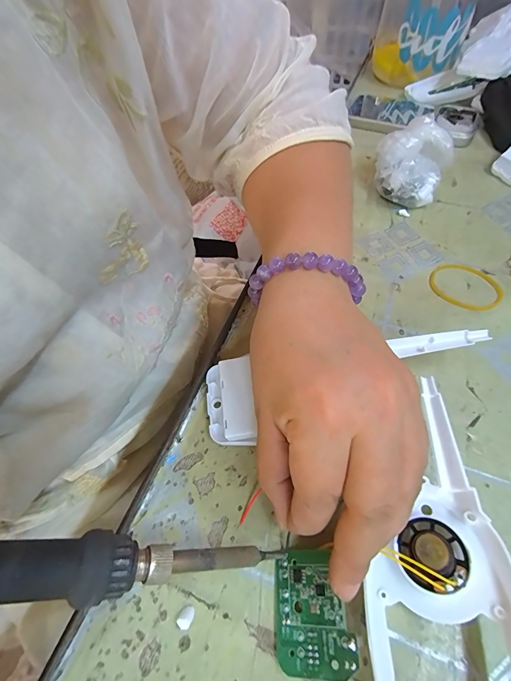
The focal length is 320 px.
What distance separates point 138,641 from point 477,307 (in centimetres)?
27.7

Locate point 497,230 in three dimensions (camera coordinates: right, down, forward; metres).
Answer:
(0.214, -0.097, 0.283)

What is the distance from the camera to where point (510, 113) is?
0.34 metres

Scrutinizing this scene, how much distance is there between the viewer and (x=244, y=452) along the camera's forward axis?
18.1 centimetres

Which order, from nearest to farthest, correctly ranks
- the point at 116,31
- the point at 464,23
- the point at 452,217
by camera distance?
the point at 116,31 < the point at 452,217 < the point at 464,23

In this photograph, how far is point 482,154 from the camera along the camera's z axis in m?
0.35

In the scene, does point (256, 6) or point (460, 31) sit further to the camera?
point (460, 31)

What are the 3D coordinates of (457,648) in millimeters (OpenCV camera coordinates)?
(85, 130, 135)

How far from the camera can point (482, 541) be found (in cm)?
14.3

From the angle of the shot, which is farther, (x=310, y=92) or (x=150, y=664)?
(x=310, y=92)

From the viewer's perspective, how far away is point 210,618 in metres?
0.14

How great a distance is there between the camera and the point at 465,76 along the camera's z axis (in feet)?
1.27

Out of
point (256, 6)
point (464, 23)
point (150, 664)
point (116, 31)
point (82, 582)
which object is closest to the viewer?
point (82, 582)

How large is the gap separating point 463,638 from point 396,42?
608 mm

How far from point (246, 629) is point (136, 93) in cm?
28.4

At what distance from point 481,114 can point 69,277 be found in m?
0.48

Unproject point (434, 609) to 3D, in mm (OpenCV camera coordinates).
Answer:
(77, 116, 138)

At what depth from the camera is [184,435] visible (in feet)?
0.61

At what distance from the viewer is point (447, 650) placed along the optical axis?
0.14 meters

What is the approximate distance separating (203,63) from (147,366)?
0.21m

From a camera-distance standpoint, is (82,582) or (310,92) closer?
(82,582)

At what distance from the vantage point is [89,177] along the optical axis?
185 millimetres

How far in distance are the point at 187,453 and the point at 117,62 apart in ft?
0.72
